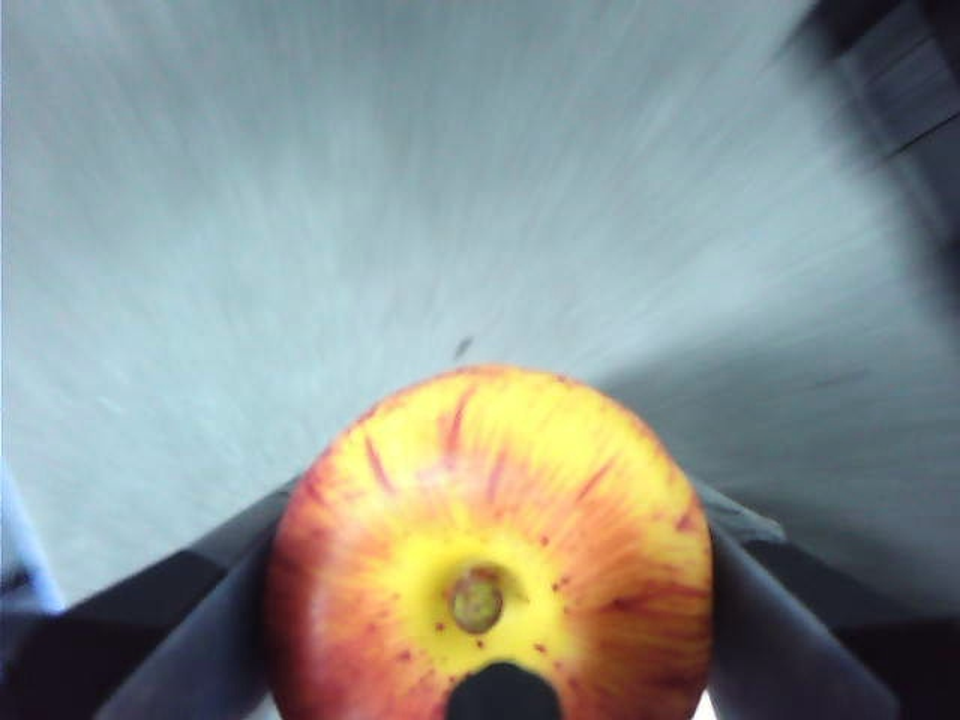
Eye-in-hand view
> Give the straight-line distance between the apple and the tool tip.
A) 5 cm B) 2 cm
A)
